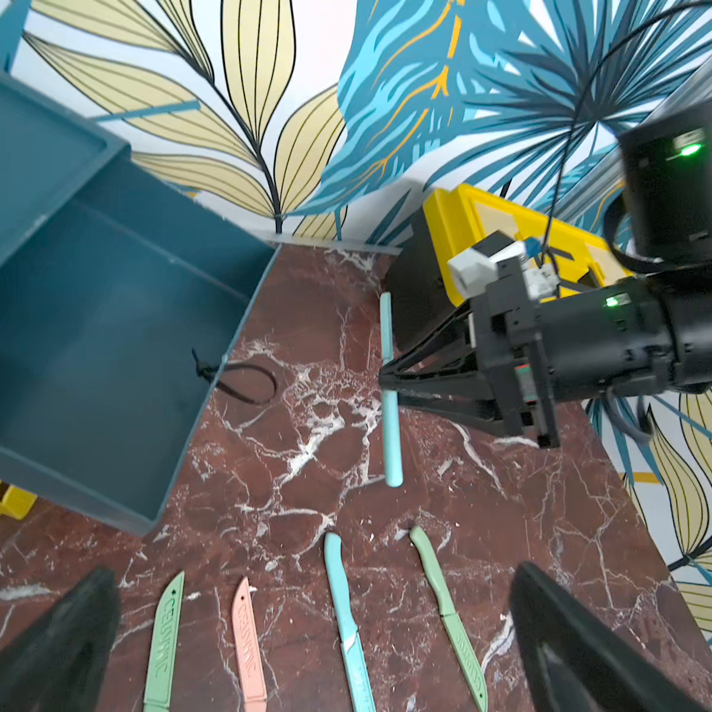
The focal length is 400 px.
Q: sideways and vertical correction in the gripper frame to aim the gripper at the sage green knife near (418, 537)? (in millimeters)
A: The gripper should go 120 millimeters right and 288 millimeters down.
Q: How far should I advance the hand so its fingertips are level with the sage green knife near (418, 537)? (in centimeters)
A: Estimated 25.2 centimeters.
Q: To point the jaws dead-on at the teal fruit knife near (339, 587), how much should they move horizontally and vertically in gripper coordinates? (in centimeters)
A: The sideways and vertical offset from the gripper's axis to the teal fruit knife near (339, 587) is 2.7 centimeters right and 27.9 centimeters down.
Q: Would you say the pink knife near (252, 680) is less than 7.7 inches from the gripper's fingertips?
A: no
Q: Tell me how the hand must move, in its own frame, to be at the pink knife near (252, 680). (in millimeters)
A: Measured from the fingertips in the gripper's frame, the pink knife near (252, 680) lies 50 millimeters left, 288 millimeters down and 119 millimeters forward.
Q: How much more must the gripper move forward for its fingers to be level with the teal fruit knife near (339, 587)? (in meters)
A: Close to 0.190 meters.
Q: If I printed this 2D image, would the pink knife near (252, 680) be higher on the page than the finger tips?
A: No.
